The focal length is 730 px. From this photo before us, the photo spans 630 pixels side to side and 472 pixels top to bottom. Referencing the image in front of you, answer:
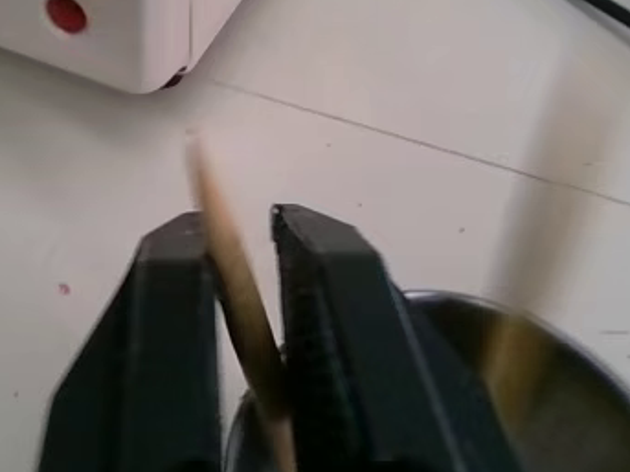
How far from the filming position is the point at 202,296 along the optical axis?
0.072 m

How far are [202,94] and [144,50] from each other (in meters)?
0.058

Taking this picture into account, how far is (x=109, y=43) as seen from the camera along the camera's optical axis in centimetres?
20.9

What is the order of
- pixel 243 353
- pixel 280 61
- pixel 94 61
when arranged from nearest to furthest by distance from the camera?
pixel 243 353 < pixel 94 61 < pixel 280 61

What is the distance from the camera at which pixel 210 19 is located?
0.781 feet

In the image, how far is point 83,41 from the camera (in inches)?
8.27

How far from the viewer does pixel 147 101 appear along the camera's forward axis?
259 millimetres

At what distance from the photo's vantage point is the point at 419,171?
0.260 m

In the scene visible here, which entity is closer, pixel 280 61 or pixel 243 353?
pixel 243 353

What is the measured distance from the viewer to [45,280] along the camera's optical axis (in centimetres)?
21.1

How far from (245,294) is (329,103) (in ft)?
0.638

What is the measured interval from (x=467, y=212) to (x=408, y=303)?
181 millimetres

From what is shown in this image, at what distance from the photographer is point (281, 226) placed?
0.094 m

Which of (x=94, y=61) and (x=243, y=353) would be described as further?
(x=94, y=61)

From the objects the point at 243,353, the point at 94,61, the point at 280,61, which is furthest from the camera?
the point at 280,61

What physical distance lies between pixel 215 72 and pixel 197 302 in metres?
0.215

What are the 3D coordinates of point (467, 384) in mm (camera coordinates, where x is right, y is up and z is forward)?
(13, -13, 69)

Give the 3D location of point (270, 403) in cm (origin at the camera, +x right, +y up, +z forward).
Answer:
(-0.5, -1.9, 8.6)

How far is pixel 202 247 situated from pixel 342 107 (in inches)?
7.84

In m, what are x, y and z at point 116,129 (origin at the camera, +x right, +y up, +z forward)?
(-0.071, 0.038, 0.251)

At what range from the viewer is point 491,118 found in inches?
11.16
